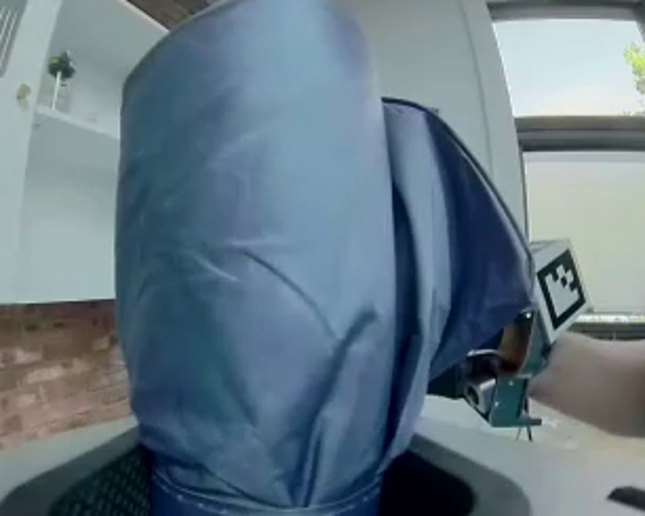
The estimated depth of point column 57, row 64 from the camera is 43.9 cm.
Measured from the camera, the closer of point column 536, row 100 and point column 7, row 333 is point column 7, row 333.
Measured point to point, point column 41, row 45 and point column 106, row 405 are 93.6 cm apart.
